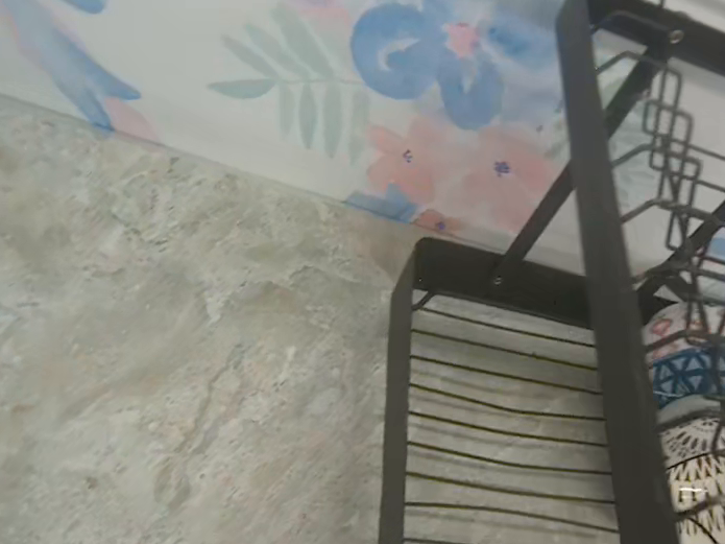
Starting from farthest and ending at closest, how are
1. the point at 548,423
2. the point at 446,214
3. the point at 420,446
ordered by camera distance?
1. the point at 446,214
2. the point at 548,423
3. the point at 420,446

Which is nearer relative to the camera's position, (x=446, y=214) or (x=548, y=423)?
(x=548, y=423)

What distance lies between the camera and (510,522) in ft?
1.349

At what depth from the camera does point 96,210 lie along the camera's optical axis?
457 millimetres

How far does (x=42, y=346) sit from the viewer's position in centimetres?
40.3

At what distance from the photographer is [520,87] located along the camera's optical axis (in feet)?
1.461

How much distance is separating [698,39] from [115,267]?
0.336 m

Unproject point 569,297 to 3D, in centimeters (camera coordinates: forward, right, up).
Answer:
(45.8, 14.2, -1.7)

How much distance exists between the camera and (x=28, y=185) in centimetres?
45.5

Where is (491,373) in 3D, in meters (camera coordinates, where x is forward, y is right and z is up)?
(0.462, 0.089, -0.065)

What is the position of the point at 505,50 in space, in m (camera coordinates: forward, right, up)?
(0.429, 0.090, 0.125)

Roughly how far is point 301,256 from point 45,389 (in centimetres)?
16.6

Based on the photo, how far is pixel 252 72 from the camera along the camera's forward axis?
467 millimetres

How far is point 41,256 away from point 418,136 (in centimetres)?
23.9

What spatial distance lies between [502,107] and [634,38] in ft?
0.546

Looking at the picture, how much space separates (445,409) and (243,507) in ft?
0.447

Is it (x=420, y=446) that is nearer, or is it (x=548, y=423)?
(x=420, y=446)

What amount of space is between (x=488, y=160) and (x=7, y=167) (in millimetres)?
299

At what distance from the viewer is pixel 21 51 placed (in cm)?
48.1

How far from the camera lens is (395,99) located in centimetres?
46.6

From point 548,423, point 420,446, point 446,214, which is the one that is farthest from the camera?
point 446,214

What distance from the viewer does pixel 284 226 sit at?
0.488 m
